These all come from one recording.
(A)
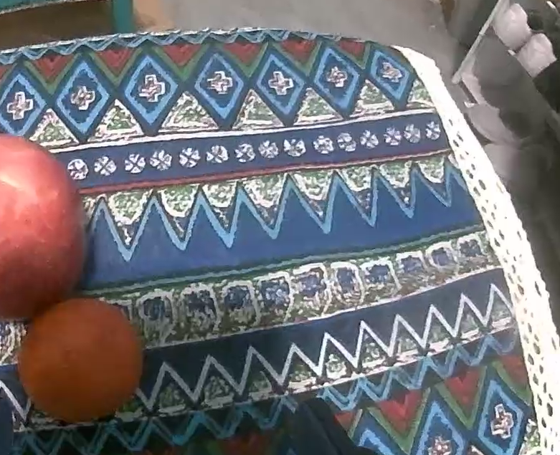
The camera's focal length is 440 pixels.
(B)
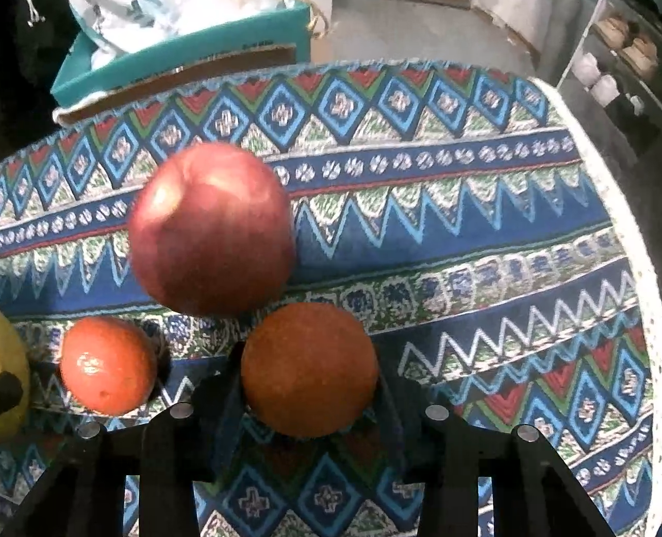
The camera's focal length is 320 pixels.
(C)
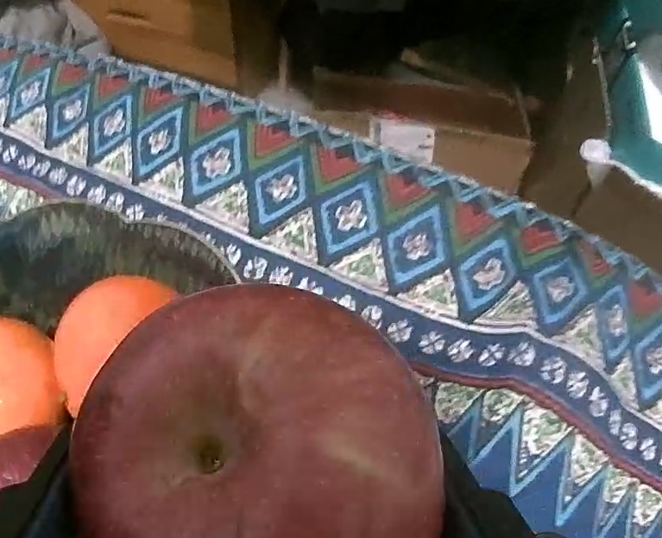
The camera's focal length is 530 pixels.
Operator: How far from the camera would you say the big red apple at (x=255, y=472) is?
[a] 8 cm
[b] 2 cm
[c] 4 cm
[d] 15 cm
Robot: a
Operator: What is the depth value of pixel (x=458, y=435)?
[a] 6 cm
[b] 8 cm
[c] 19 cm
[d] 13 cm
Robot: c
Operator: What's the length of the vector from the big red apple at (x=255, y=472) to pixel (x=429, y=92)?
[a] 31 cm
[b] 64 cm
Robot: b
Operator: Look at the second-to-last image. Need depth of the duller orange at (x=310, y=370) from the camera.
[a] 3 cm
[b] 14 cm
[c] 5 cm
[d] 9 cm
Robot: d
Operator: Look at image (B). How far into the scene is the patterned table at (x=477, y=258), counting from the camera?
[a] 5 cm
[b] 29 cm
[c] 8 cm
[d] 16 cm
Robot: d
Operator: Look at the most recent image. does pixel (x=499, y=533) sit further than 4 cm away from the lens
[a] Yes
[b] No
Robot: a
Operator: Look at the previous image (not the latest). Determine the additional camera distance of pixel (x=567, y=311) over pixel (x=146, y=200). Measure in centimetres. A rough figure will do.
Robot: 3 cm
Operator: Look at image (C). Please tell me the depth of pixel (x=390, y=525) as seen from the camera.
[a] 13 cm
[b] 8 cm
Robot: b
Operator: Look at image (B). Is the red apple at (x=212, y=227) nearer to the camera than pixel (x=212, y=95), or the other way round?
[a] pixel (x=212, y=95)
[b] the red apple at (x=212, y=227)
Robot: b
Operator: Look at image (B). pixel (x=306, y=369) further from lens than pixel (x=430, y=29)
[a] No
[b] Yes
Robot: a
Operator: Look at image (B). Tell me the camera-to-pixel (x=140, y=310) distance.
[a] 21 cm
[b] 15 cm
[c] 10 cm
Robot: b
